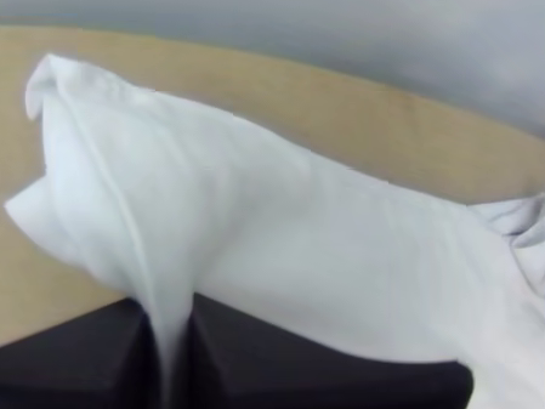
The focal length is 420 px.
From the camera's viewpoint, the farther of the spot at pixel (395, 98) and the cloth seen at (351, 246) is the spot at pixel (395, 98).
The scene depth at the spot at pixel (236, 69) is three hundred eighteen millimetres.
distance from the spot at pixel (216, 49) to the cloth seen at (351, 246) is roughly one hundred eighty-four millimetres
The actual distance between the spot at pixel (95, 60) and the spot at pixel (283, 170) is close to one hundred sixty-one millimetres.
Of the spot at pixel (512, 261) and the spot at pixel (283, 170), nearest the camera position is the spot at pixel (283, 170).
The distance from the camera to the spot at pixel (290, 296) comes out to two hundred fifty millimetres.
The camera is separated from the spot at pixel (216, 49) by three hundred eighteen millimetres.
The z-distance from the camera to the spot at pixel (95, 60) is two hundred seventy-eight millimetres.
